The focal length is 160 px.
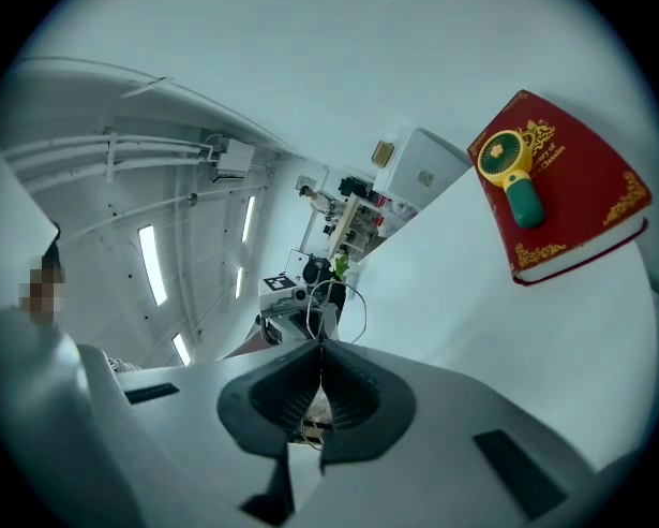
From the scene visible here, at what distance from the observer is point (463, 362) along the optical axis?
0.602 feet

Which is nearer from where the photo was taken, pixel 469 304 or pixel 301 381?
pixel 301 381

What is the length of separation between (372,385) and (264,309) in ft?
0.776

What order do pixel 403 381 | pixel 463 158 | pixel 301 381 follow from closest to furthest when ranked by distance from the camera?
pixel 403 381 < pixel 301 381 < pixel 463 158

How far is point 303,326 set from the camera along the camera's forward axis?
23.6 cm

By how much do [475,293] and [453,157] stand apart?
0.616 metres

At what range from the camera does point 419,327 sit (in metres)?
0.313

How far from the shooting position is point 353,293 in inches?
33.37

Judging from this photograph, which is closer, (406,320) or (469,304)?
(469,304)

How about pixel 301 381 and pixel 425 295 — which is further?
pixel 425 295

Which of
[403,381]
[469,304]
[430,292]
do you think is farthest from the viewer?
[430,292]

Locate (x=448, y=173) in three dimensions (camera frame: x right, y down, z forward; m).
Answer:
(0.493, -0.372, 0.530)

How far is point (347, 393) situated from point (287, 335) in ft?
0.480

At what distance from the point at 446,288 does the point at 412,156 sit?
536 mm

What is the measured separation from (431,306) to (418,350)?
0.313 ft

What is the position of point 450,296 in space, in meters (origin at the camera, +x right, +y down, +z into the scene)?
(0.235, 0.064, 0.270)

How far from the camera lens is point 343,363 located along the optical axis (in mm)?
84

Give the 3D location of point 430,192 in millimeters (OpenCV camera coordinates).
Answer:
(417, -293, 576)

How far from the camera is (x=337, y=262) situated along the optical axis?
2.657 feet

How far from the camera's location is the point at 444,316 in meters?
0.265

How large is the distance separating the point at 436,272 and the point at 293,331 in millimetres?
330

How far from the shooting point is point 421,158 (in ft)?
1.713

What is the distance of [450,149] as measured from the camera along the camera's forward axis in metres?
0.484
